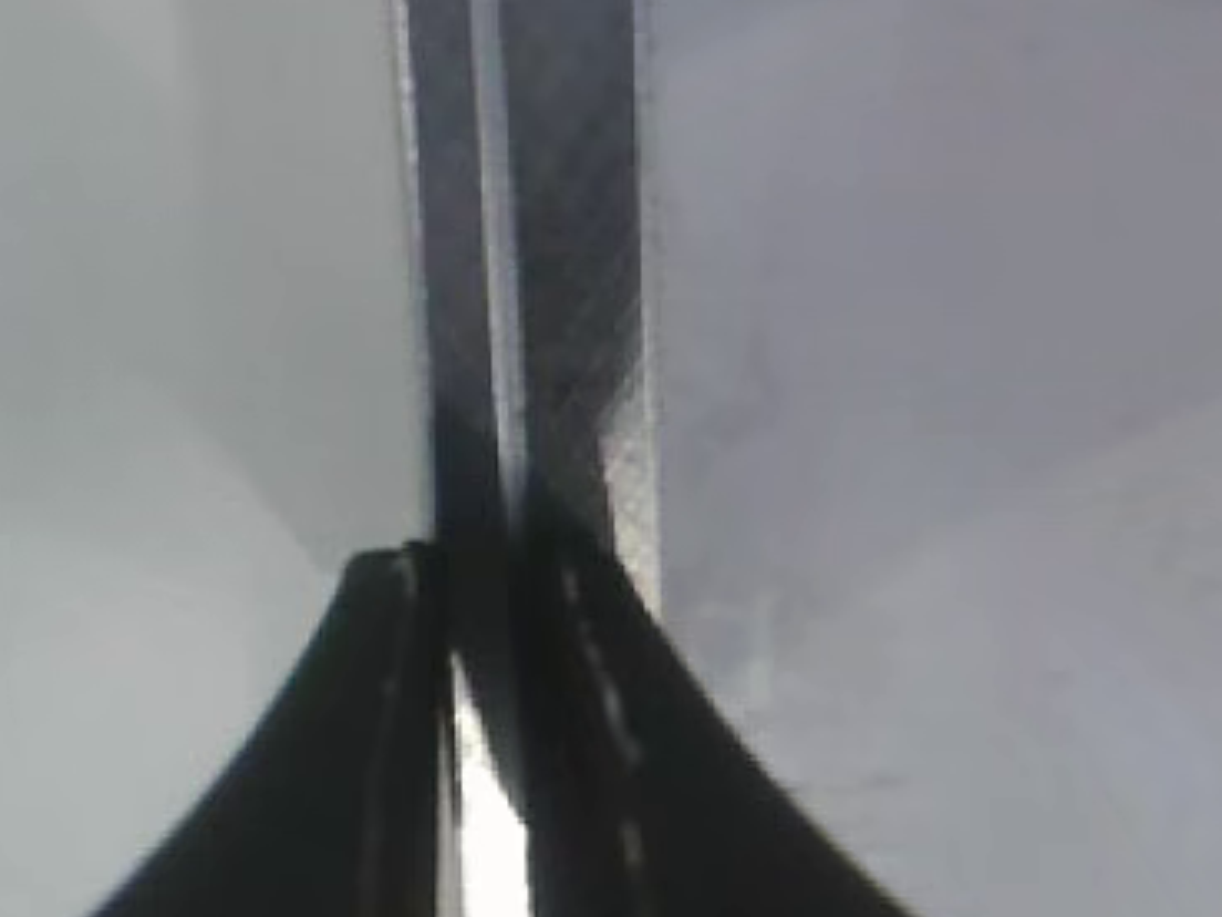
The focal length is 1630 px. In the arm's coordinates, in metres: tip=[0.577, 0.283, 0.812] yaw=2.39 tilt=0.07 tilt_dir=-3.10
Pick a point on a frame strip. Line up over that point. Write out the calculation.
Frame strip: at (539, 1)
Going straight down, the gripper lands at: (484, 646)
Error right in the image ≈ 0.003 m
Error up in the image ≈ 0.052 m
Image right, in the arm's axes = (cos(yaw), sin(yaw)) = (cos(2.39), sin(2.39)) = (-0.731, 0.683)
Image up, in the arm's axes = (-sin(yaw), cos(yaw)) = (-0.683, -0.731)
Move = error right * image right + error up * image up = 0.003 * (-0.731, 0.683) + 0.052 * (-0.683, -0.731) = (-0.038, -0.036) m
New position = tip + move = (0.577, 0.283) + (-0.038, -0.036) = (0.539, 0.247) m
Length of the move = sqrt((-0.038)^2 + (-0.036)^2) = 0.052 m
Lined up already (within 0.02 m)? 0.052 >= 0.02, so no
